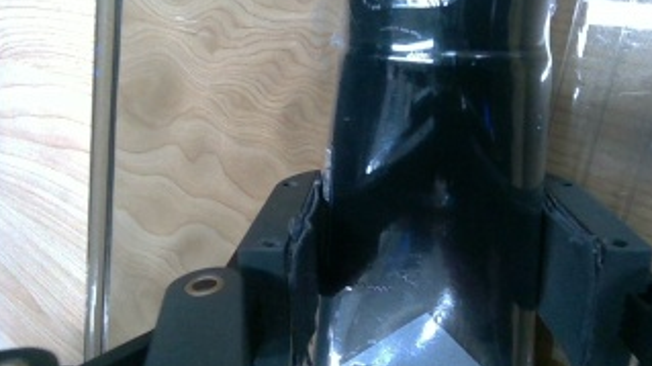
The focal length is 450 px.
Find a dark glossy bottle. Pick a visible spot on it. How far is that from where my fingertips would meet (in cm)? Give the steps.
Where the fingertips would meet: pixel (418, 205), depth ≈ 11.2 cm
Dark glossy bottle: pixel (434, 178), depth ≈ 7.7 cm
Forward = object depth − fingertip depth = 7.7 − 11.2 = -3.5 cm
Right of the fingertips ≈ 0.0 cm
Down from the fingertips ≈ -0.7 cm
Distance = √(forward² + right² + down²) = √((-3.5)² + 0.0² + (-0.7)²) = 3.6 cm
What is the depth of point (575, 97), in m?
0.102
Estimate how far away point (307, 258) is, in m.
0.079
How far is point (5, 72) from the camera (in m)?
0.243
